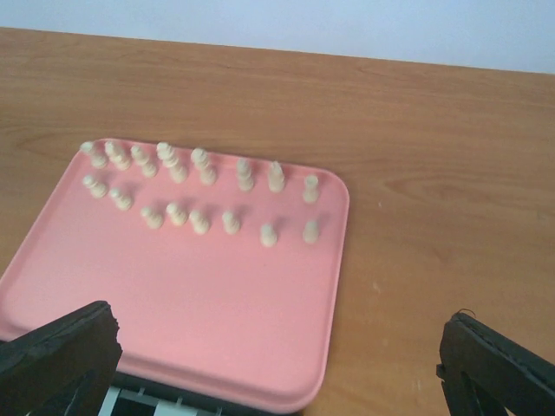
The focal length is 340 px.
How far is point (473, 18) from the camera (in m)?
0.381
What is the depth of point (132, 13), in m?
0.463
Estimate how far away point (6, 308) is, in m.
0.313
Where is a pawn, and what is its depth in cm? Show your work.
Position in the image: (124, 201)
Endpoints: (111, 189), (129, 207)
Span in the image = √((129 - 111)² + (207 - 189)²) = 25 px
Real span ≈ 2.6 cm
Depth = focal length × real span / span in the image = 340 × 2.6 / 25 = 35.4 cm
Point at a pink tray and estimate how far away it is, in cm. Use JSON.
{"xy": [224, 315], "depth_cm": 30.0}
